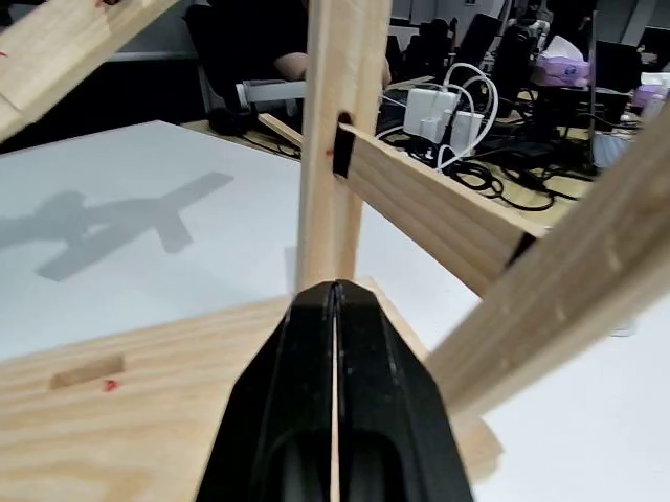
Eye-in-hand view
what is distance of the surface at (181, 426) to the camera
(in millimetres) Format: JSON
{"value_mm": 153}
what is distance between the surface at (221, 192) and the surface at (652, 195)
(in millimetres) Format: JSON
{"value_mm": 424}
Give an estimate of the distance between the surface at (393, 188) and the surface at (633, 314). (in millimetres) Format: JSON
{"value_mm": 95}
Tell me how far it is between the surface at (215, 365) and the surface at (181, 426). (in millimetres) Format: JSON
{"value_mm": 35}
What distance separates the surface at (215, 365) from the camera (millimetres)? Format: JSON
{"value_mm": 180}
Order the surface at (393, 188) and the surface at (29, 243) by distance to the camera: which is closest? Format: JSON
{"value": "surface at (393, 188)"}
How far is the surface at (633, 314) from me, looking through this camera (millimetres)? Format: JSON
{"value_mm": 72}
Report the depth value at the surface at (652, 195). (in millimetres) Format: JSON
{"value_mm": 64}
